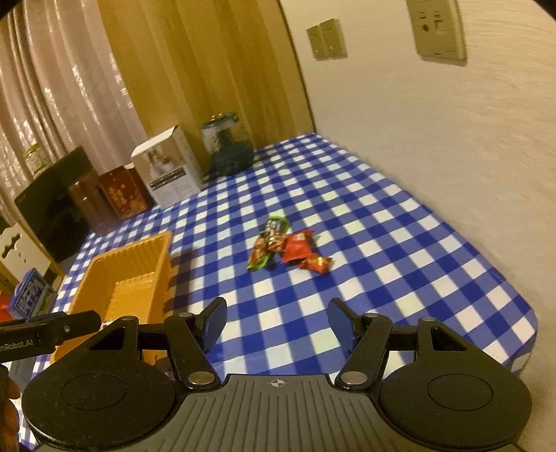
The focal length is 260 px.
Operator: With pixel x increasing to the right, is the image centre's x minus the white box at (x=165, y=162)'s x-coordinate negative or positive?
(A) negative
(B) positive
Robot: (B)
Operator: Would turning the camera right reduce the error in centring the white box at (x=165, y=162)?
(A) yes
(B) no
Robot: (B)
